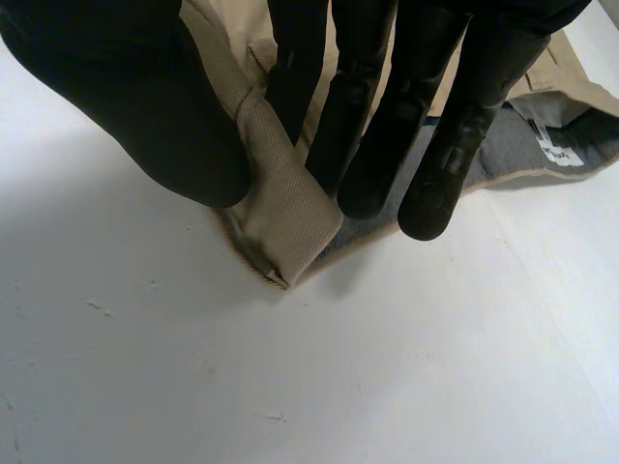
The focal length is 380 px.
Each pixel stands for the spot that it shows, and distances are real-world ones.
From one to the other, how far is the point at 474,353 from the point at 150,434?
0.140 metres

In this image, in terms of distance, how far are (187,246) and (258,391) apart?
58mm

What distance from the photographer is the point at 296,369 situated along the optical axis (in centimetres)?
14.2

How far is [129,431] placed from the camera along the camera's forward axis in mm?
117

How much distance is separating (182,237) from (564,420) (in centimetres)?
20.0

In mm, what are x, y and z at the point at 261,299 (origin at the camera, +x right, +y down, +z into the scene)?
(-17, 27, 144)

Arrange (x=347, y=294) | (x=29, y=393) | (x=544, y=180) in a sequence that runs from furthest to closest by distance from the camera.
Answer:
(x=544, y=180), (x=347, y=294), (x=29, y=393)

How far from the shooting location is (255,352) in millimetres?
138

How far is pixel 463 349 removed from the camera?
6.88 inches

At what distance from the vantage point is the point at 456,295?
0.183 metres

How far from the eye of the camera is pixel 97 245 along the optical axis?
0.423 ft

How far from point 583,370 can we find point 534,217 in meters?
0.087

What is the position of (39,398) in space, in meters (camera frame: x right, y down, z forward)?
(-0.079, 0.051, 0.112)

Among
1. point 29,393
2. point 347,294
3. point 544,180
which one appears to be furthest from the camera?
point 544,180

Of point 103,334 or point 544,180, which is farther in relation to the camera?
point 544,180

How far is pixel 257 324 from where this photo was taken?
0.141 meters

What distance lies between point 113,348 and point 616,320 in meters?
0.265

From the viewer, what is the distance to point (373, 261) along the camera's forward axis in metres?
0.171

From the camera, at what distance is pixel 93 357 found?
119mm

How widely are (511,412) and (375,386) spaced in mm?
74

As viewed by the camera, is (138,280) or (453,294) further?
(453,294)

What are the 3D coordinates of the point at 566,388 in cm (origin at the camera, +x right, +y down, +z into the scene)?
(13.3, 8.1, 19.2)
